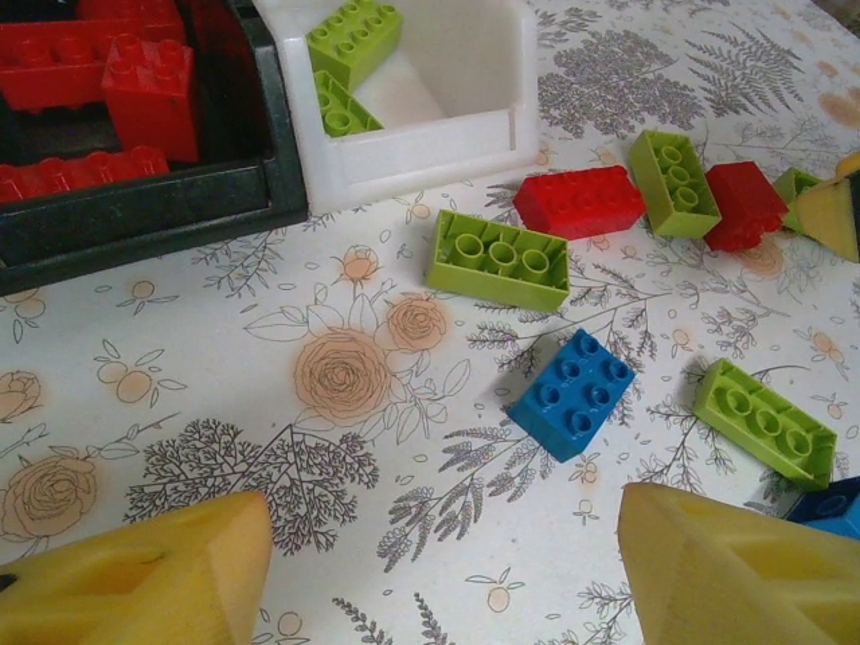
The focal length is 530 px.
Poking the blue brick at pixel (566, 406) so it drifts toward the lime green lego at pixel (742, 409): left or right side, as the camera sees it?
[A] right
[B] left
B

Is a small rightward camera yaw a good way to centre the lime green lego at pixel (742, 409)?
[A] yes
[B] no
A

